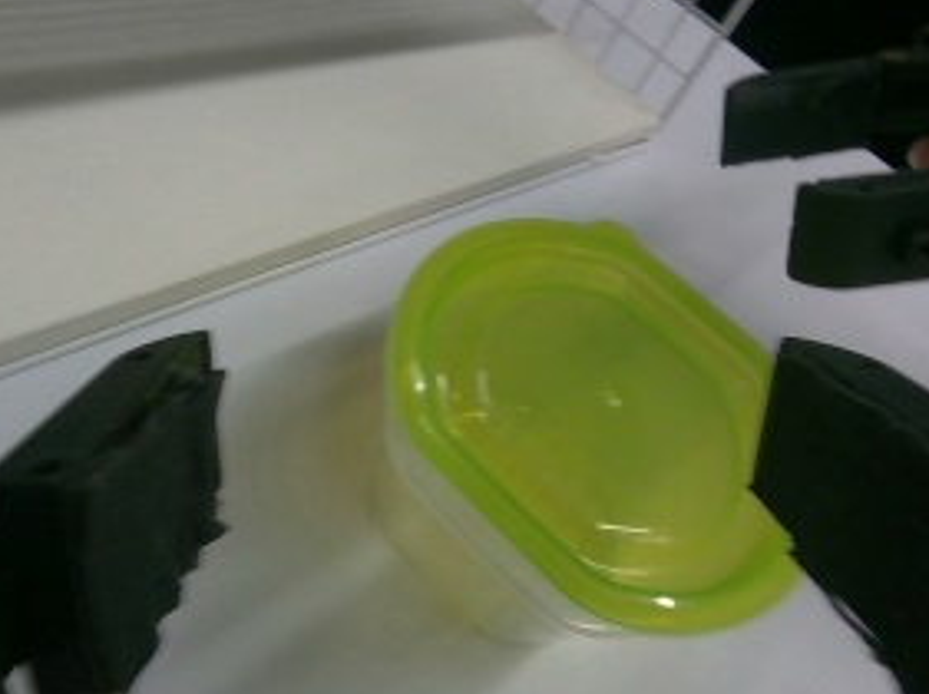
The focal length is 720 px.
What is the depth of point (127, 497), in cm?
7.2
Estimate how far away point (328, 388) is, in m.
0.21
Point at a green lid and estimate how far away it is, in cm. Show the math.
Pixel: (580, 381)
Edge pixels: (438, 253), (784, 589)
Apparent span = √((784 − 438)² + (589 − 253)²) = 482 px
Actual span ≈ 10.1 cm
Distance from the camera = focal length × actual span / apparent span = 720 × 10.1 / 482 = 15.1 cm
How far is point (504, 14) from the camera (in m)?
0.37
